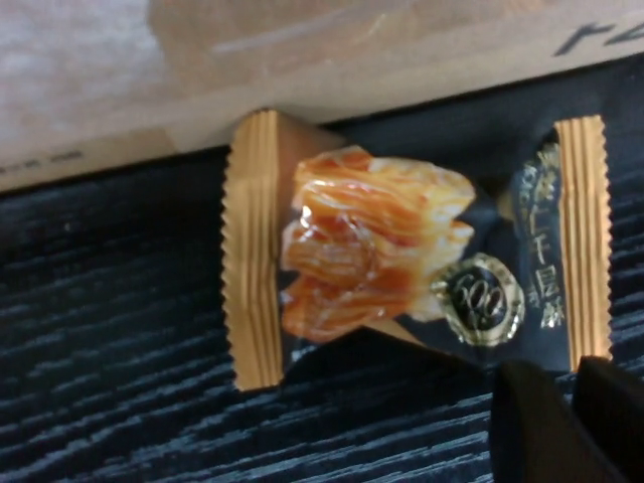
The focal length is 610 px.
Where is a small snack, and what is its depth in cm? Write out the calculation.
Position in the image: (347, 238)
Edges: (224, 250), (608, 250)
Span in the image = 608 - 224 = 384 px
True span ≈ 8.4 cm
Depth = focal length × true span / span in the image = 610 × 8.4 / 384 = 13.3 cm
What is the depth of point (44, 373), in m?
0.144
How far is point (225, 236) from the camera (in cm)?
12.8
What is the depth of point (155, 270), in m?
0.149
